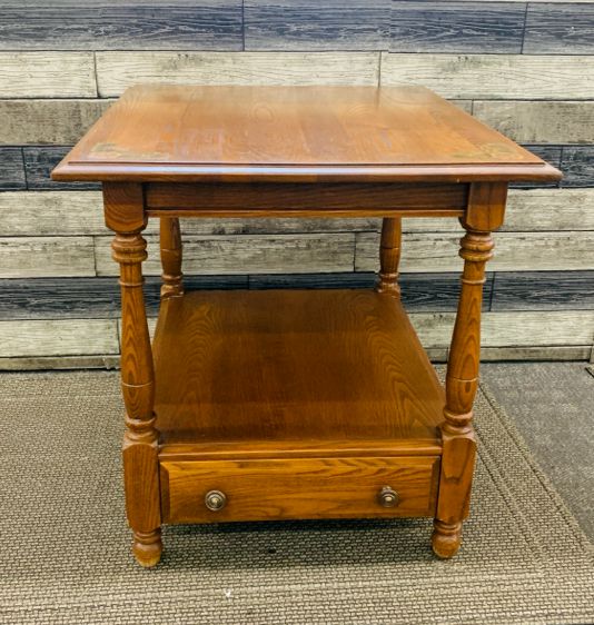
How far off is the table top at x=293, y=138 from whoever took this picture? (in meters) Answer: Roughly 1.399 meters.
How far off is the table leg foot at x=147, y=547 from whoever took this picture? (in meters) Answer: Roughly 1.524 meters.
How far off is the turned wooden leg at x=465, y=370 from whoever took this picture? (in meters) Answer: Roughly 1.439 meters.
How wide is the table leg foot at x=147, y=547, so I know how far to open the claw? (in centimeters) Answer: About 4.7 centimeters across.
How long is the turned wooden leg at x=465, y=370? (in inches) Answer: I'd put the turned wooden leg at x=465, y=370 at 18.6 inches.
